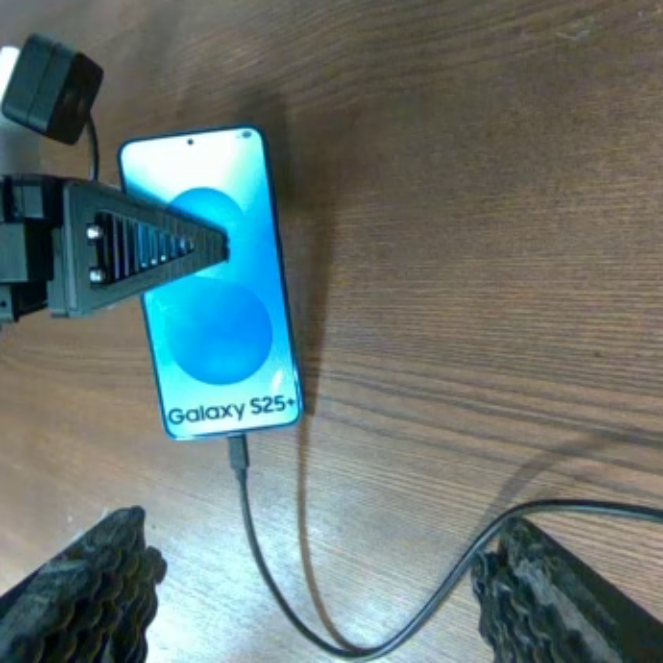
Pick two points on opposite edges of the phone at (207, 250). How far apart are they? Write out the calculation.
Actual span ≈ 15.4 cm
Endpoints: (189, 133), (236, 431)
Span in pixels = sqrt((236 - 189)^2 + (431 - 133)^2) = 302 px
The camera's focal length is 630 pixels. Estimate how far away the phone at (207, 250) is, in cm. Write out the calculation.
Depth = focal length * actual span / span in pixels = 630 * 15.4 / 302 = 32.1 cm
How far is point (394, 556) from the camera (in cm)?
30.1
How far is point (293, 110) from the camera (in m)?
0.348
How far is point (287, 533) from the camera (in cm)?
35.4
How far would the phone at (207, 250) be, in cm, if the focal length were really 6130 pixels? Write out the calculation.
Depth = focal length * actual span / span in pixels = 6130 * 15.4 / 302 = 312.6 cm
